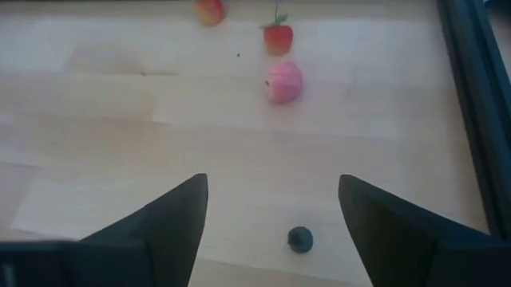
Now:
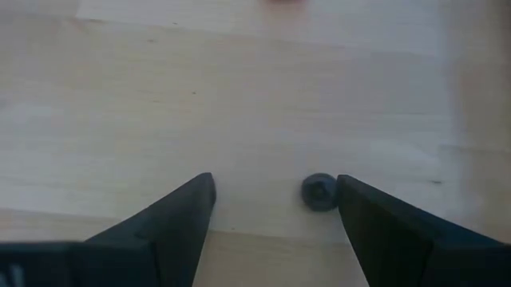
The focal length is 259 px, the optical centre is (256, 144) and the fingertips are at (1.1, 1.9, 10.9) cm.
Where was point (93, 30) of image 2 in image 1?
[163, 130]
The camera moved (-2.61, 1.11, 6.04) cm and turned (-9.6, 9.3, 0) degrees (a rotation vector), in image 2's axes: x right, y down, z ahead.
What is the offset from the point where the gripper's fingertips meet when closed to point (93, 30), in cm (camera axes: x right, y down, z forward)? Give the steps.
Match in image 1: (163, 130)
Lens distortion: small
Without the rotation = (163, 130) rotated by (9.6, -9.3, 0) degrees = (109, 83)
Disparity in y = 83 − 30 = 53 px
Pixels from centre = 83 − 144 = -61 px
Depth = (focal length × move down − pixels from centre × move ahead) / disparity = (259 × 1.11 − (-61) × 6.04) / 53 = (287.49 − (-368.44)) / 53 = 655.93 / 53 = 12.4 cm
Right of the camera = (x − centre x) × depth / focal length = (93 − 256) × 12.4 / 259 = -7.8 cm
Down from the camera = (y − centre y) × depth / focal length = (30 − 144) × 12.4 / 259 = -5.5 cm
From the fingertips = (right, down, depth) − fingertips = (-7.8, -5.5, 12.4) − (1.1, 1.9, 10.9) = (-8.9, -7.4, 1.5) cm
Between the fingers? no
